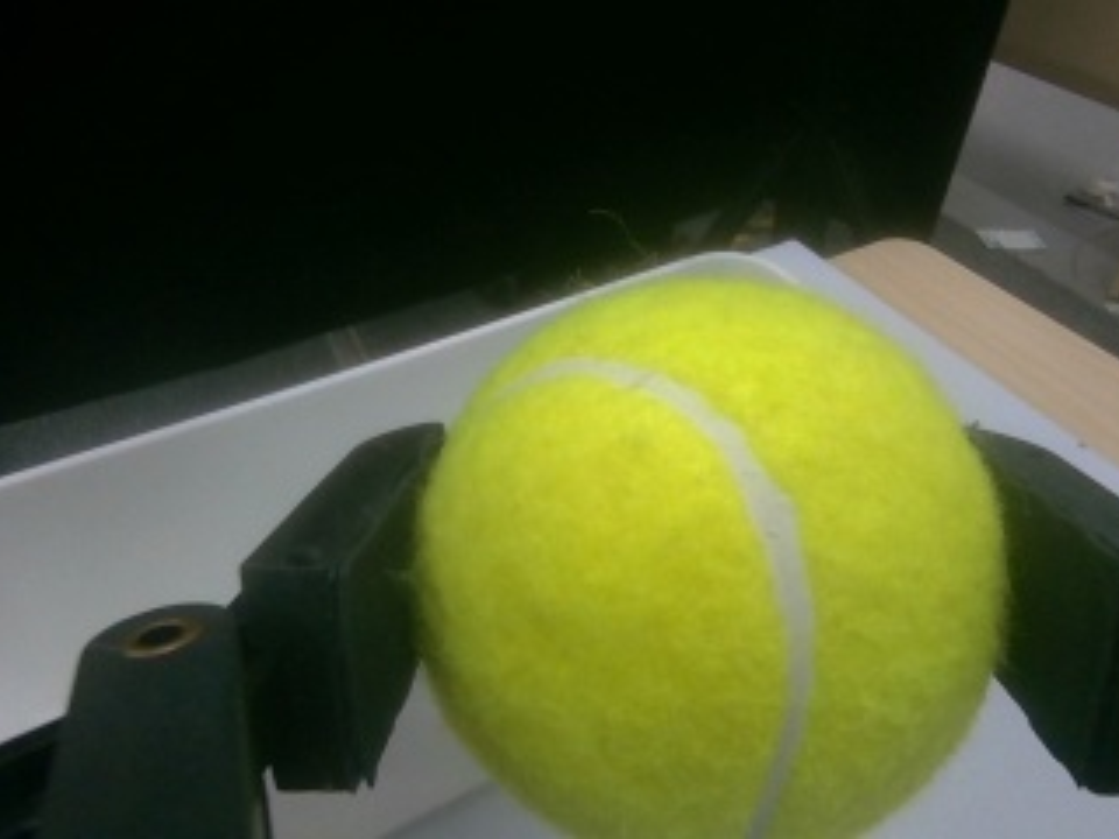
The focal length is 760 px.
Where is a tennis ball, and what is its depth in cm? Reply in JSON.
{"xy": [711, 578], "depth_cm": 6.7}
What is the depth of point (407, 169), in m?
1.137
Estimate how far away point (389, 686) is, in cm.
7.7
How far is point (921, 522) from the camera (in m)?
0.073
